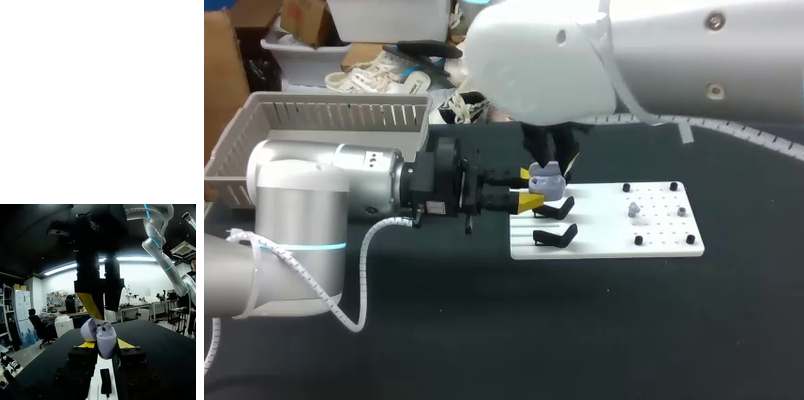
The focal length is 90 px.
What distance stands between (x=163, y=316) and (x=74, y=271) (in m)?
4.11

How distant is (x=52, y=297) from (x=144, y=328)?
11.965 feet

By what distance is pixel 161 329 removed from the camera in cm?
38.1

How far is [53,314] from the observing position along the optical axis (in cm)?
287.7

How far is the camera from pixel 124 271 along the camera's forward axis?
3.09 m

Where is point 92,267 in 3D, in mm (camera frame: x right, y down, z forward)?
(-6, -34, 80)

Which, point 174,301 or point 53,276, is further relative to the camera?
point 53,276

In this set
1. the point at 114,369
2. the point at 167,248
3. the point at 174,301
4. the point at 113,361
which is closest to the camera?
the point at 114,369

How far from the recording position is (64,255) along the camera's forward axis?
2867 mm

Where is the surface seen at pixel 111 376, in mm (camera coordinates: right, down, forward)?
(29, 194, 159)

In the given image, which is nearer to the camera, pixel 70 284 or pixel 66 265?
pixel 66 265

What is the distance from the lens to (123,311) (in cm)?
293.9

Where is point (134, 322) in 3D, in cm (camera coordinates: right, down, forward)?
(29.5, 16.9, 65.0)

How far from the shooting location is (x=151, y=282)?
294.1 cm

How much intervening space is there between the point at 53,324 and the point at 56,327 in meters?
0.14

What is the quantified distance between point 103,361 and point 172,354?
24.3 centimetres

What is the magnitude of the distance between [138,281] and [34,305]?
424.6 cm

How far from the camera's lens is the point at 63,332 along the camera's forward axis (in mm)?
2093

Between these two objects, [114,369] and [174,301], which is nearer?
[114,369]

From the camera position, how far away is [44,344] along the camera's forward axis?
1.98 metres

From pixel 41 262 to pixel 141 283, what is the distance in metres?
4.35

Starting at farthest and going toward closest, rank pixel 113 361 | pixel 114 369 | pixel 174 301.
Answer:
pixel 174 301
pixel 113 361
pixel 114 369

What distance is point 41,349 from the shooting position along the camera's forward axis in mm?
1715
